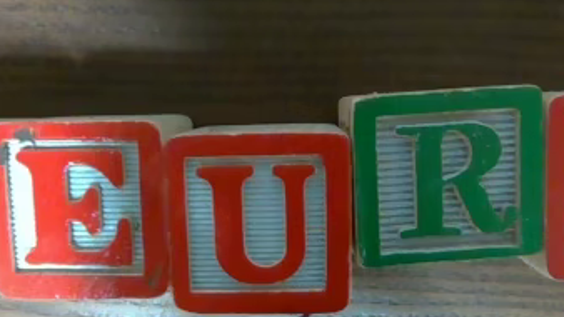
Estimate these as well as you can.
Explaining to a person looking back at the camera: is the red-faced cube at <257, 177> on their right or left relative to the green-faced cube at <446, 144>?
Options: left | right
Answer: right
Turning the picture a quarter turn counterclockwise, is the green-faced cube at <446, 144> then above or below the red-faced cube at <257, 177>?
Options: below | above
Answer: above
